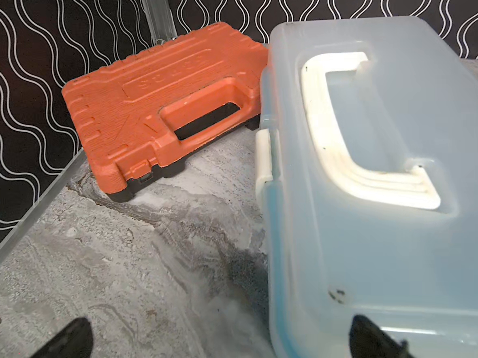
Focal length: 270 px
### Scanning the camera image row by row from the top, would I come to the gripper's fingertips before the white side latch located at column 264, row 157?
no

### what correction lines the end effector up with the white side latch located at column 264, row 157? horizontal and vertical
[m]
right: 0.028 metres; up: 0.001 metres

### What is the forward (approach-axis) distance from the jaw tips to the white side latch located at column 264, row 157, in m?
approx. 0.098 metres

